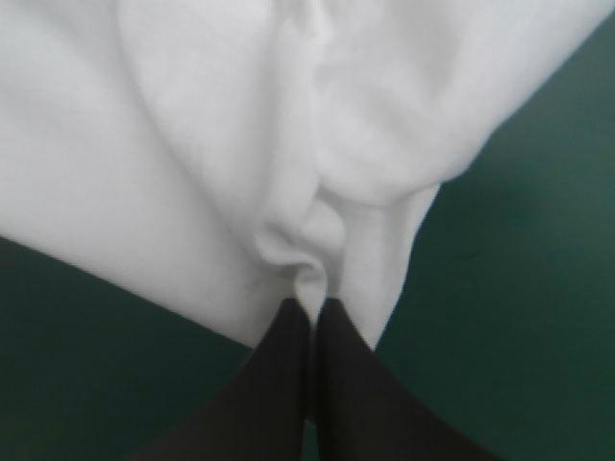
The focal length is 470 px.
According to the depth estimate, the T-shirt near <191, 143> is 5.3 inches from the camera.
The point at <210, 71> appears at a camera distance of 5.2 inches.
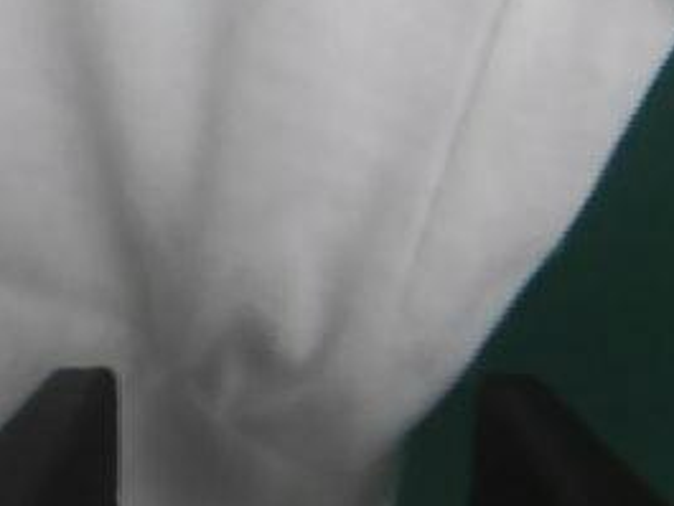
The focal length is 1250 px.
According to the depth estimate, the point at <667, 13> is 4.2 inches from the camera.
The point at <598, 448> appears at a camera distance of 4.1 inches.
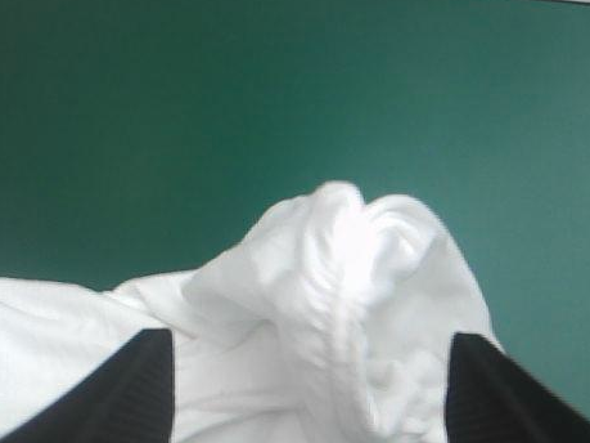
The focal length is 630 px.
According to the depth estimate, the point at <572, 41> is 13.4 inches from the camera.
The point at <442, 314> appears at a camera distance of 10.7 inches.
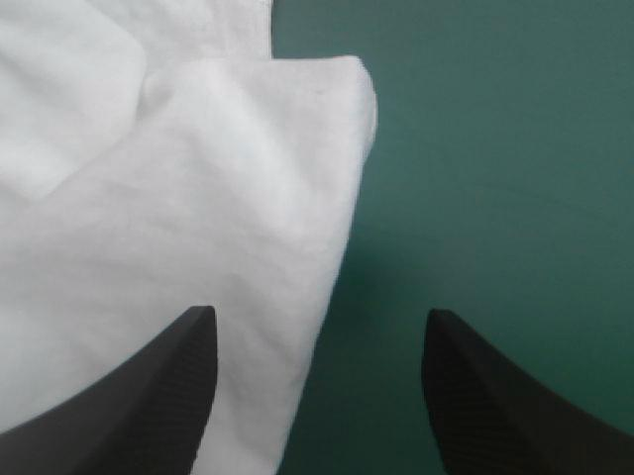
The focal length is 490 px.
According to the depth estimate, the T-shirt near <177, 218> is 6.1 inches from the camera.
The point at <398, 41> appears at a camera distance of 6.3 inches.
